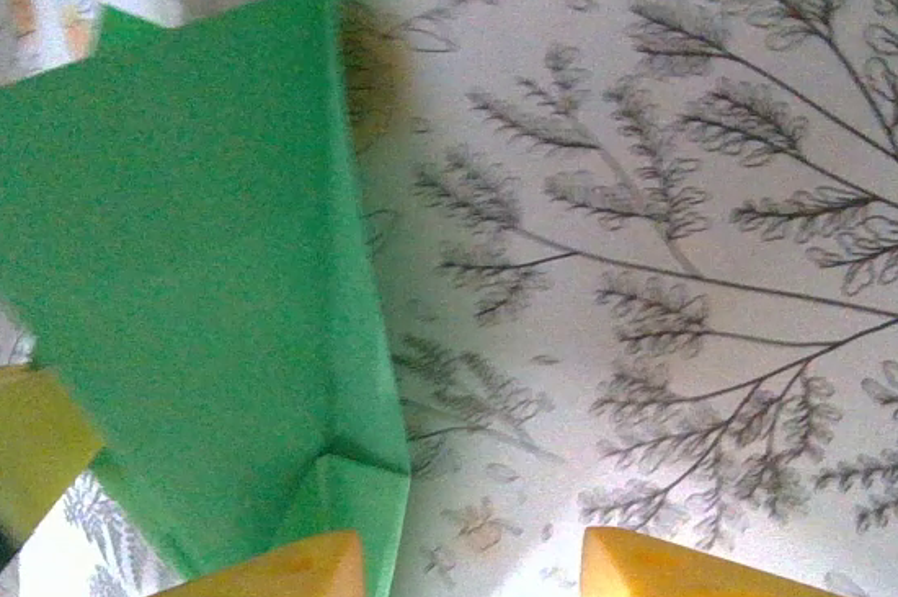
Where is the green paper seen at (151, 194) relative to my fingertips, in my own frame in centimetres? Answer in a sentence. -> Your fingertips get to the green paper seen at (151, 194) if you move the hand 5.9 cm to the left, 4.3 cm up and 4.6 cm forward.
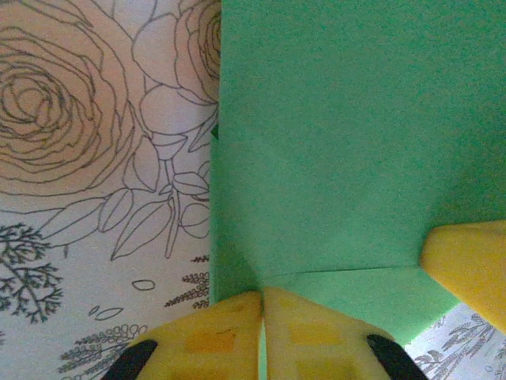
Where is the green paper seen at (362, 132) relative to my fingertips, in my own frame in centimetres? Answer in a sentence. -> Your fingertips get to the green paper seen at (362, 132) if you move the hand 2.9 cm to the right, 4.8 cm up and 1.9 cm forward.
